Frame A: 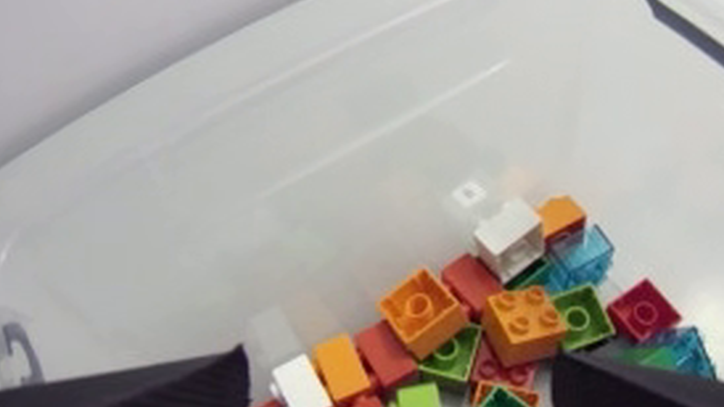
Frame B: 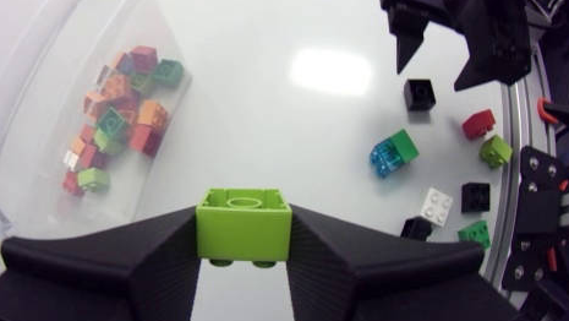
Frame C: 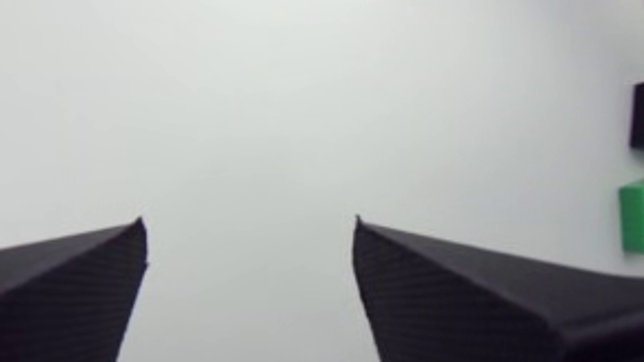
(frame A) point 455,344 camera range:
0.290 m
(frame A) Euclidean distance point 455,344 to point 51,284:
0.191 m
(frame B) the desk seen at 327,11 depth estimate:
0.353 m
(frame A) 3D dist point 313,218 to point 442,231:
0.079 m
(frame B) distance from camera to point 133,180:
0.290 m
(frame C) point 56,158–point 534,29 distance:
0.219 m
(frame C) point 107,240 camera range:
0.085 m
